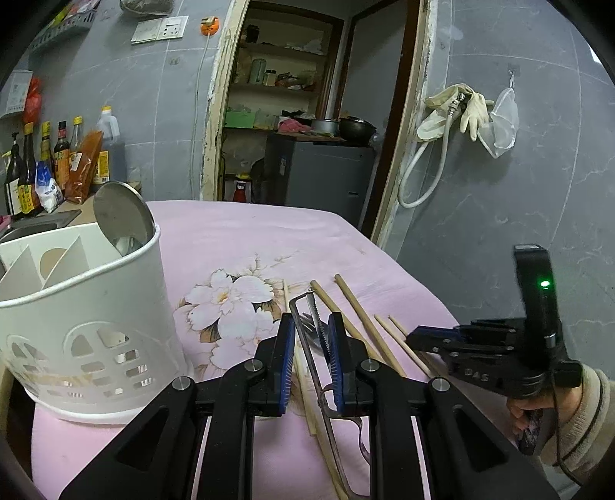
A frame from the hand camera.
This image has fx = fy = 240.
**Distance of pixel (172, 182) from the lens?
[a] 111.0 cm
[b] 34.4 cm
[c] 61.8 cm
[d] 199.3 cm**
[c] 61.8 cm

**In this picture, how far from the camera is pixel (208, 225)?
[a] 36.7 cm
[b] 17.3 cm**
[a] 36.7 cm

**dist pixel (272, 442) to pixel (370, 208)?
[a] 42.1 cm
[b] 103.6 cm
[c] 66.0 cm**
[b] 103.6 cm

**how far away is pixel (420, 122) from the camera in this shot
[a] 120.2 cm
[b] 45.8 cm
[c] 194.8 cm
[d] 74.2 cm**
[d] 74.2 cm

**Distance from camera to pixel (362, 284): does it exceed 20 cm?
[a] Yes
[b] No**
[a] Yes

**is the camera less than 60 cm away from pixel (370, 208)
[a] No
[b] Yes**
[a] No

